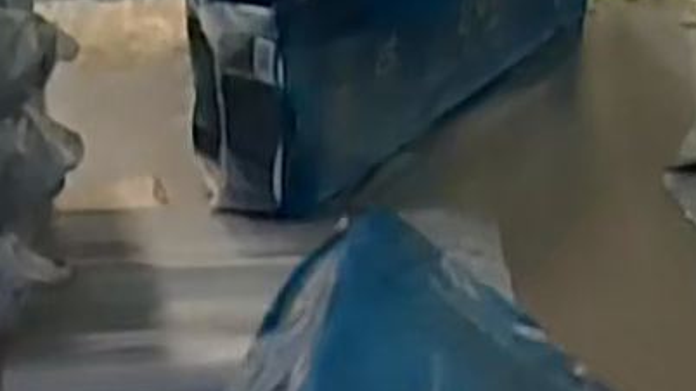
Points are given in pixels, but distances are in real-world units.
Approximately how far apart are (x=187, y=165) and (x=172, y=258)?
12.9 cm

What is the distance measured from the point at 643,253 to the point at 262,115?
1.726 feet

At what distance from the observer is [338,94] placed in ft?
3.363

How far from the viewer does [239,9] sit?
0.946 m

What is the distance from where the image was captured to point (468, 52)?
1180 mm

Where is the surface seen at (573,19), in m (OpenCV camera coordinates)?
(0.249, -0.194, 1.335)

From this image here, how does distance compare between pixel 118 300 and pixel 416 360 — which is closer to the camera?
pixel 416 360

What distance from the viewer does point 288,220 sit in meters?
1.056

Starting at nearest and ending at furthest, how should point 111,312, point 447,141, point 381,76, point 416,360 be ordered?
point 416,360 → point 111,312 → point 381,76 → point 447,141

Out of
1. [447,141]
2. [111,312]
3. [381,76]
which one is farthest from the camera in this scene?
[447,141]

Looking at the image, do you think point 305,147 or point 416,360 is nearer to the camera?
point 416,360

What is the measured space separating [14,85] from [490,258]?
41.8 centimetres

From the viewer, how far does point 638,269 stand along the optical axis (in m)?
1.304

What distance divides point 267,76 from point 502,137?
420 mm

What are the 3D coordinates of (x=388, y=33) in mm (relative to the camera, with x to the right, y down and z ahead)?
(35, -140, 1044)

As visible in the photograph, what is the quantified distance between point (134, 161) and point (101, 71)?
177mm

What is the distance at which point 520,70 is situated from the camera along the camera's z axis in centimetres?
128.6

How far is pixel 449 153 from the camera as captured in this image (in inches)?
48.90

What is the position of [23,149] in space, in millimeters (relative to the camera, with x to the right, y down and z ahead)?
(-222, -31, 831)

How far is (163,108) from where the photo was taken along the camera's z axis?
120.0 centimetres

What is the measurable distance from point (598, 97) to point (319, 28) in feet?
1.633

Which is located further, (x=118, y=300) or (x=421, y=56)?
(x=421, y=56)

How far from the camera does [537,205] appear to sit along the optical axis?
4.377 ft
